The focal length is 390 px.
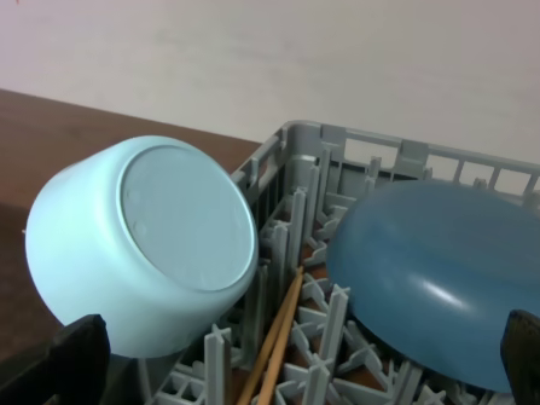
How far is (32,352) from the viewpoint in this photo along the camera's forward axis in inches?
3.05

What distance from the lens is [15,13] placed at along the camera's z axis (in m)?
0.719

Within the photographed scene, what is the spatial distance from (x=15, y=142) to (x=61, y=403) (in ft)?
2.036

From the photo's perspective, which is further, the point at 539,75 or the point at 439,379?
the point at 539,75

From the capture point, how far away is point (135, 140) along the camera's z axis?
20.1cm

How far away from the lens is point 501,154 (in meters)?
0.530

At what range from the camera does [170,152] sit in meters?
0.209

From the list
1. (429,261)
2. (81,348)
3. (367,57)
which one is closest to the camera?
(81,348)

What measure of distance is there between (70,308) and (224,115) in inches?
20.53

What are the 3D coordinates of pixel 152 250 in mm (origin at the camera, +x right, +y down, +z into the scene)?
(-51, 21, 176)

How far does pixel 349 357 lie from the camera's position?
28.3cm

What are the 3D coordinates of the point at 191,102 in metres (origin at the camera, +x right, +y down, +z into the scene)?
(-0.130, -0.168, 0.671)

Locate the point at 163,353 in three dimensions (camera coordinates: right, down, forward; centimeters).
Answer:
(-5.3, 7.6, 20.2)

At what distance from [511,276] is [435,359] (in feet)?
0.222

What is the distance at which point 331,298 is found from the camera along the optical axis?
0.759 feet

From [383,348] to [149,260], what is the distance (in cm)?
19.1

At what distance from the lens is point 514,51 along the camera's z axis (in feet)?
1.556

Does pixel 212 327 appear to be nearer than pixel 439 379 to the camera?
Yes

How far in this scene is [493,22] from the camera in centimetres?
47.0

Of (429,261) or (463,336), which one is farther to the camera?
(429,261)

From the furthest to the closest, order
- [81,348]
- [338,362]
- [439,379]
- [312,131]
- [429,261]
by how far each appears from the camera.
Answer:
[312,131] → [338,362] → [439,379] → [429,261] → [81,348]

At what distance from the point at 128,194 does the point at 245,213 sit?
0.245ft
